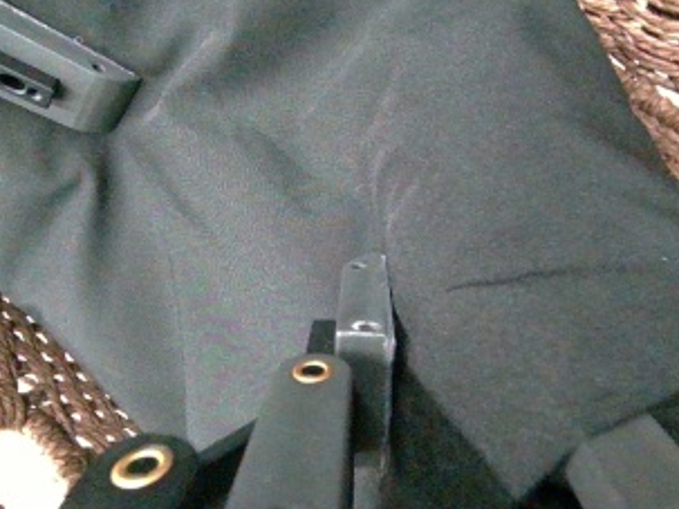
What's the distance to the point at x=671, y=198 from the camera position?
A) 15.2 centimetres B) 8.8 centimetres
B
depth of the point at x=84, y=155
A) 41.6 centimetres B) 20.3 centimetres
B
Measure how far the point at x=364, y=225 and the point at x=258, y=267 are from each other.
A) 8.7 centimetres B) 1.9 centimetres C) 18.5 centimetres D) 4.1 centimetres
D
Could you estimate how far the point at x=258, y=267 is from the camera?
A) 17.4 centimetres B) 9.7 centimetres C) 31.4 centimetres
A
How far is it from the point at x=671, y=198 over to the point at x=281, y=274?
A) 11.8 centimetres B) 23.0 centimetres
A
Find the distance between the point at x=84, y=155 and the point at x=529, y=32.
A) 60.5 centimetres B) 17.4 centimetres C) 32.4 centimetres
B
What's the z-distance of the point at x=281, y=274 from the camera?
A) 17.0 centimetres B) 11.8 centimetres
A
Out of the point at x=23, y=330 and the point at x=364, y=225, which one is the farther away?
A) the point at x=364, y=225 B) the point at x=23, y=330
B
